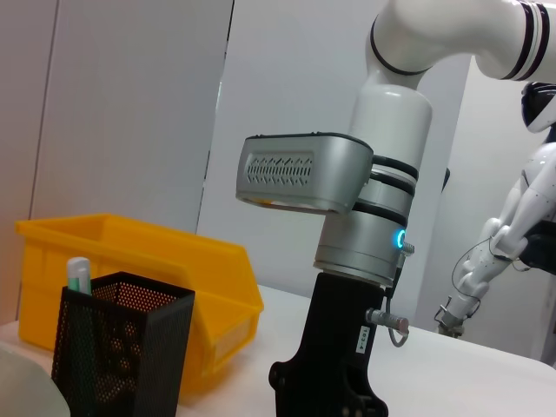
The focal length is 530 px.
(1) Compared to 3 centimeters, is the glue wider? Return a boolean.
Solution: false
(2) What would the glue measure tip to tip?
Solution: 2.5 centimeters
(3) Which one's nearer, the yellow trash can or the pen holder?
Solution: the pen holder
